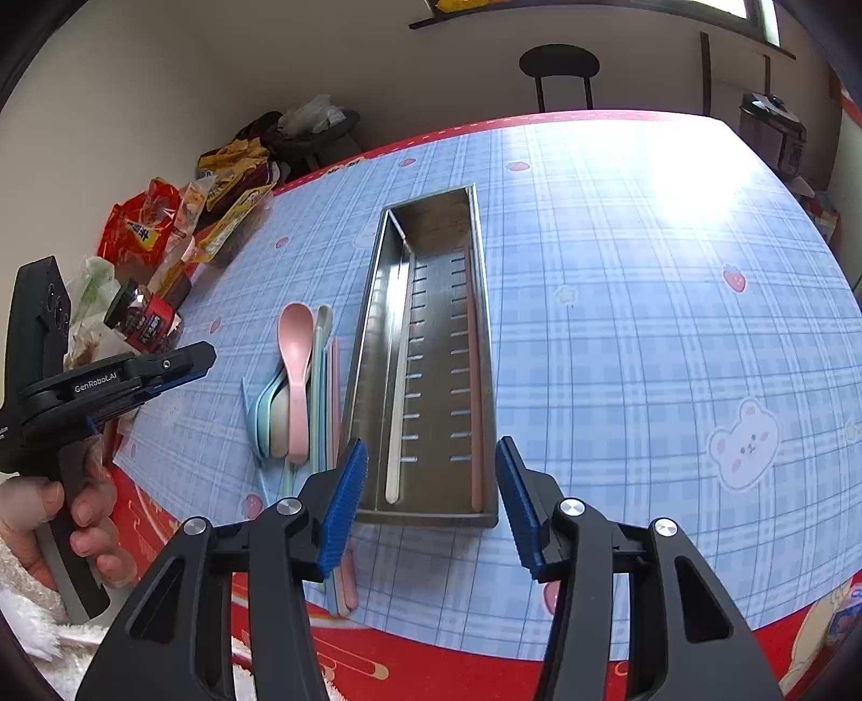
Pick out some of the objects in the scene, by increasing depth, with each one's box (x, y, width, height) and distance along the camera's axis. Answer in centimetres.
pink chopstick: [328, 337, 30, 279], 18.5 cm
metal cutlery tray: [344, 186, 154, 341], 24.0 cm
pink spoon: [277, 303, 37, 162], 29.1 cm
yellow snack bag: [192, 178, 83, 85], 47.4 cm
yellow snack bag: [197, 138, 72, 73], 81.8 cm
clear plastic bag: [277, 94, 68, 44], 83.2 cm

